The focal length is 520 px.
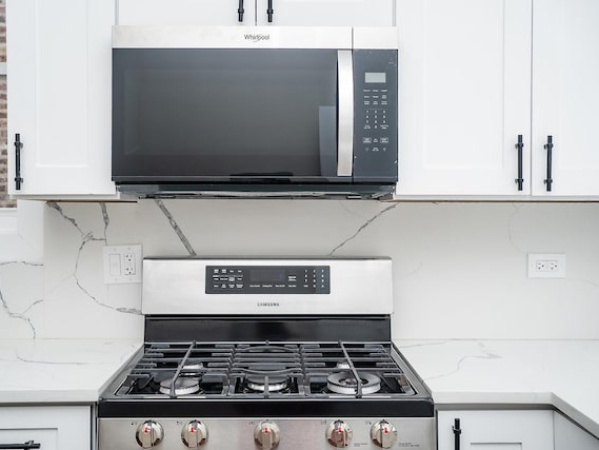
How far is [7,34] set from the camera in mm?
1479

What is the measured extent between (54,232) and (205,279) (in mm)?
578

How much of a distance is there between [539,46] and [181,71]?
103cm

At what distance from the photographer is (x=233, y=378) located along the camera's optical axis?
1390mm

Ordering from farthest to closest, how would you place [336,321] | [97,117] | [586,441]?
[336,321] > [97,117] > [586,441]

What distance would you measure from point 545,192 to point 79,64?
55.1 inches

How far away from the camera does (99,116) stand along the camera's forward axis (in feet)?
4.88

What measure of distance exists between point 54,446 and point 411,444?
87cm

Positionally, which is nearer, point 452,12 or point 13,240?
point 452,12

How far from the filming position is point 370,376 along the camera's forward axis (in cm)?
141

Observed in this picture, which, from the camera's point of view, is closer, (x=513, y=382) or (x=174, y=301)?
(x=513, y=382)

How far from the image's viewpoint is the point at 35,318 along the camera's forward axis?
1805 mm

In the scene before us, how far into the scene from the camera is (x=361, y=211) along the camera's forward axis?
1.85m

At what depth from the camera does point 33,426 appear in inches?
49.4

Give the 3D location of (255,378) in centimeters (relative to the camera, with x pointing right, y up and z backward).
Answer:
(-12, -41, -137)

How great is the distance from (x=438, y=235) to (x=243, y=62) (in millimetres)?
906

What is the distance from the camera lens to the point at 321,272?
1.75 meters

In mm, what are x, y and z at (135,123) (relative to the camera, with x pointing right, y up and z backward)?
(-459, 282, -1444)

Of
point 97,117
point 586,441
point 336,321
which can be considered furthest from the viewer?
point 336,321

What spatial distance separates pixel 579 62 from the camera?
153 centimetres

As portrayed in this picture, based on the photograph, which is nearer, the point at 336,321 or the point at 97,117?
the point at 97,117

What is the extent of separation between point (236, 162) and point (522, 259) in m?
1.09

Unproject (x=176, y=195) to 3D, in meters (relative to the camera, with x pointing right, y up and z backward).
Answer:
(-0.40, 0.10, -1.67)
